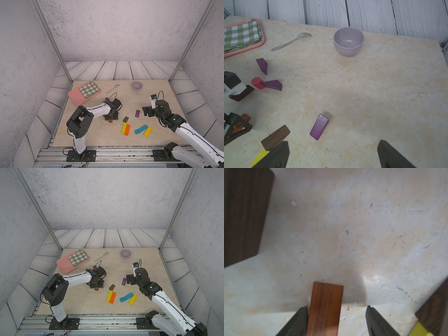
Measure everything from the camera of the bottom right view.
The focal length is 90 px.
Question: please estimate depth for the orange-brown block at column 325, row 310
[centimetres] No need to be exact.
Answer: 8 cm

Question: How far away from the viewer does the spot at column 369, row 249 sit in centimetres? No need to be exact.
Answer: 8 cm

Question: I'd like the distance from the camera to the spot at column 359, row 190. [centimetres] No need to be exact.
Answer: 7 cm

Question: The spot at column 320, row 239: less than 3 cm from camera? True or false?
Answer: false

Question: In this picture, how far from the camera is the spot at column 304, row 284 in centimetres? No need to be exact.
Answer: 9 cm

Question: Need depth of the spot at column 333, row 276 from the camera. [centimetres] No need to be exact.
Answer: 9 cm

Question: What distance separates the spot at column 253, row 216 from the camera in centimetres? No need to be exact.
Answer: 6 cm

